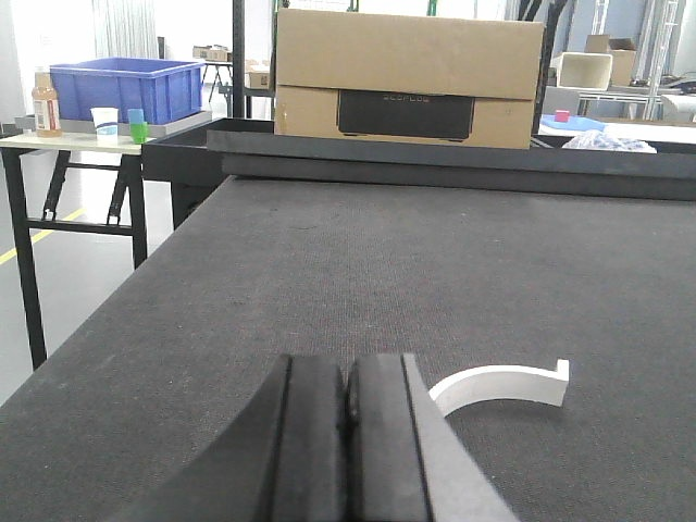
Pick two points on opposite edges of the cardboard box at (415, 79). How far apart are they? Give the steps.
Physical size: about 45.2 cm
Opposite edges: (276, 72), (537, 86)
Size in the image = sqrt((537 - 276)^2 + (86 - 72)^2) = 261 px
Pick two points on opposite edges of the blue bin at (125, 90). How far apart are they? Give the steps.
Physical size: about 43.1 cm
Opposite edges: (55, 87), (200, 94)
Size in the image = sqrt((200 - 55)^2 + (94 - 87)^2) = 145 px
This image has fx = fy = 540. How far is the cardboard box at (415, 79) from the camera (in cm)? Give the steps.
Depth = focal length * physical size / size in the image = 540 * 45.2 / 261 = 93.5 cm
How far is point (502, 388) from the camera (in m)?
0.383
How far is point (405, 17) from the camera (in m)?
0.939
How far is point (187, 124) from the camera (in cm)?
162.7
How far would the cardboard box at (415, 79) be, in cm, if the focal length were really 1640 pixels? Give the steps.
Depth = focal length * physical size / size in the image = 1640 * 45.2 / 261 = 284.0 cm
